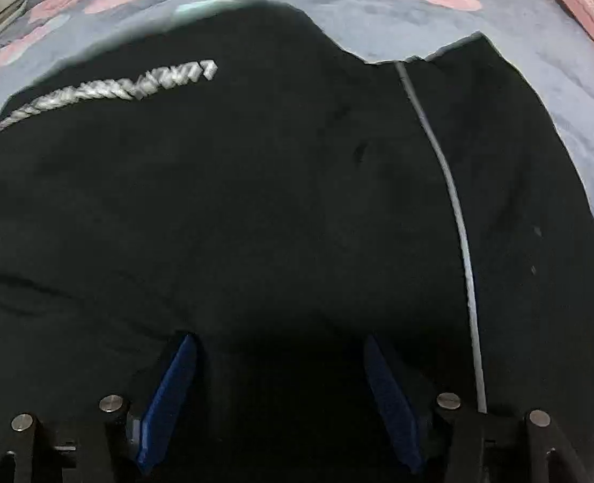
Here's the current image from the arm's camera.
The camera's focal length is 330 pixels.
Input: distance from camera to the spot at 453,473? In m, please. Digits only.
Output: 0.05
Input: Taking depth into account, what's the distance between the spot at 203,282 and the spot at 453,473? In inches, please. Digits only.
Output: 4
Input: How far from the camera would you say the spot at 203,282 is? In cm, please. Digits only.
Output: 12
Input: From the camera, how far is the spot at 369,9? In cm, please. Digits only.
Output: 30
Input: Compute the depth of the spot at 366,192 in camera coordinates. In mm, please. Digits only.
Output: 123
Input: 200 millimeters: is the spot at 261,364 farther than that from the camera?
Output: nope
